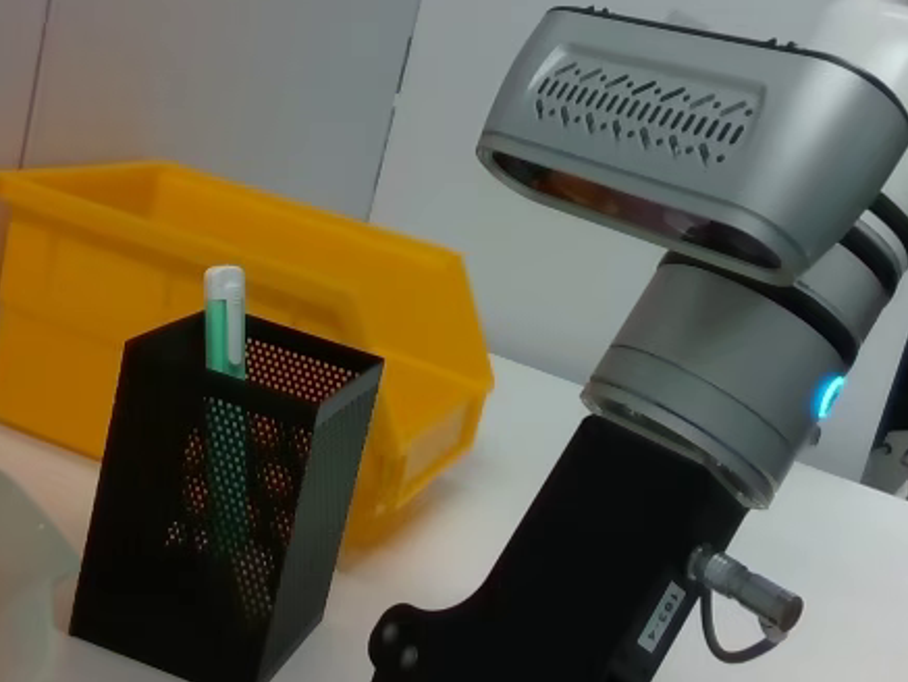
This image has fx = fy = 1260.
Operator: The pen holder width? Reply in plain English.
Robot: The real-world width of the pen holder is close to 94 millimeters.
